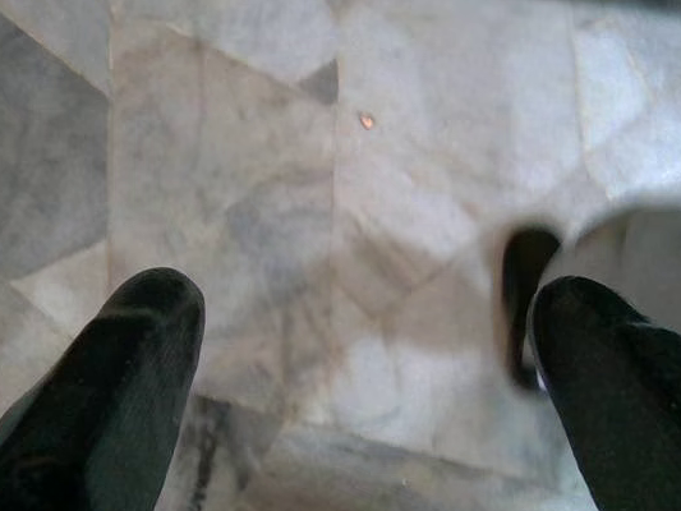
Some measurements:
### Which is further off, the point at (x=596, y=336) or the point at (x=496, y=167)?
the point at (x=496, y=167)

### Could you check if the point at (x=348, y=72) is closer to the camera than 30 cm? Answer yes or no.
no

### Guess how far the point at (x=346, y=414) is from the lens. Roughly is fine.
about 67 cm

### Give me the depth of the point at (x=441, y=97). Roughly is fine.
about 62 cm

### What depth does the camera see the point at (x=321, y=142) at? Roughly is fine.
about 65 cm

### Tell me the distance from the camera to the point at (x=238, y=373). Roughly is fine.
about 69 cm

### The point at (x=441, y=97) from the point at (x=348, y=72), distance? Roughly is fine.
about 12 cm

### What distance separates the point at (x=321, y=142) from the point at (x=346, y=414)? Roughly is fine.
about 35 cm

